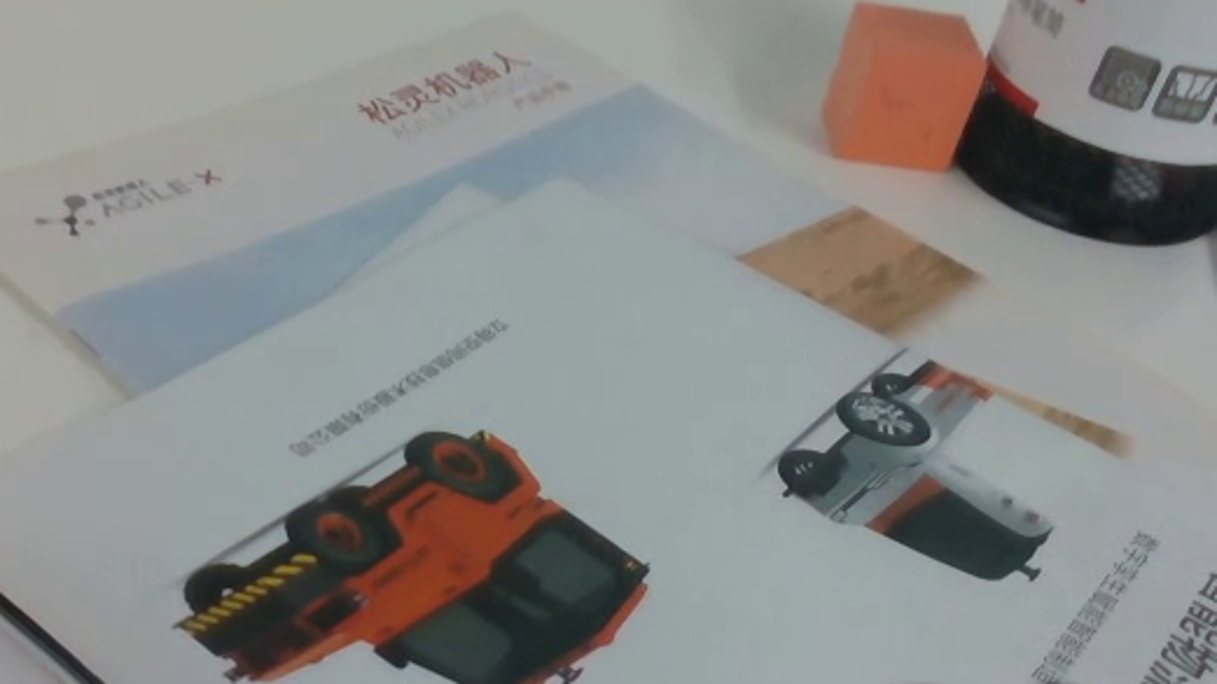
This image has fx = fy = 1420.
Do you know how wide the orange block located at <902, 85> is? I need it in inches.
1.8 inches
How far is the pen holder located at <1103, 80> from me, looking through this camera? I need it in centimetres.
39.4 centimetres
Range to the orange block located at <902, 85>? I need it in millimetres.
428 millimetres
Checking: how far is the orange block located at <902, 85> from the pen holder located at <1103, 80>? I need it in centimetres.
5.7 centimetres
